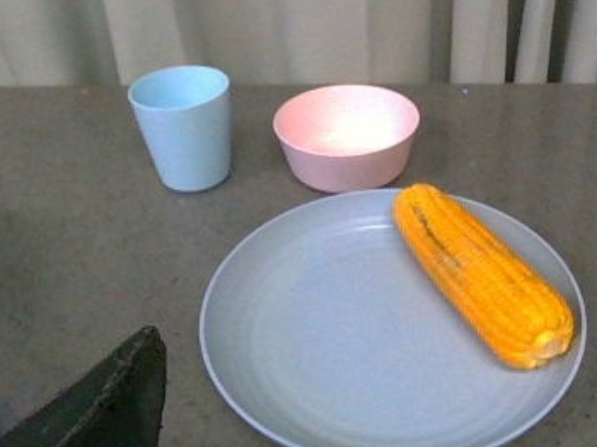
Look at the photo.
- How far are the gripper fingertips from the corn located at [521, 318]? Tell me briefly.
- Roughly 28.2 cm.
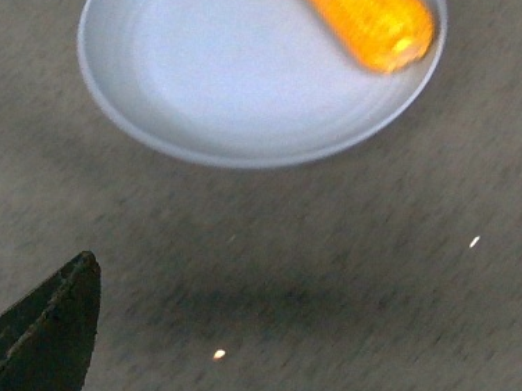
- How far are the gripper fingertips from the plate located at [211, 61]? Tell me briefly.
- Roughly 26.6 cm.
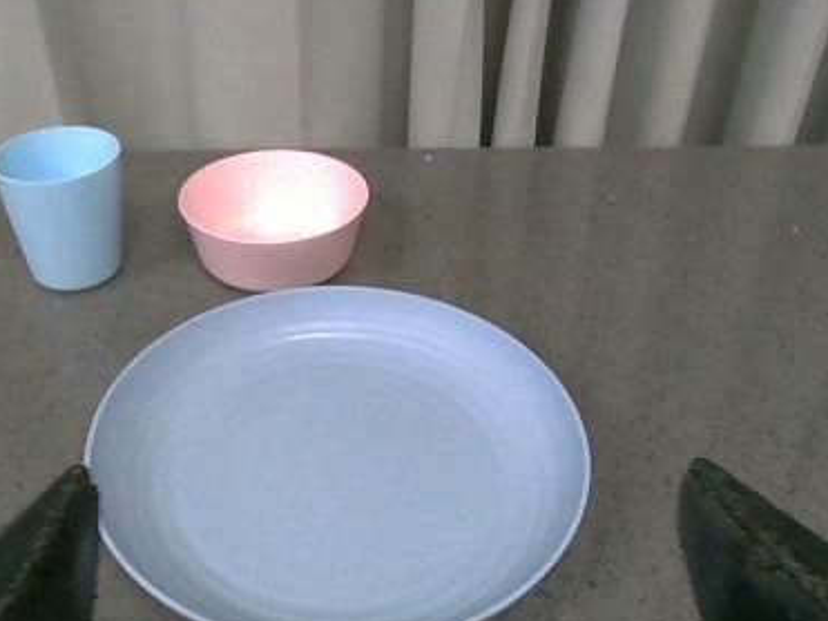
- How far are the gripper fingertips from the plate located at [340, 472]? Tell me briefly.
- Roughly 32.2 cm.
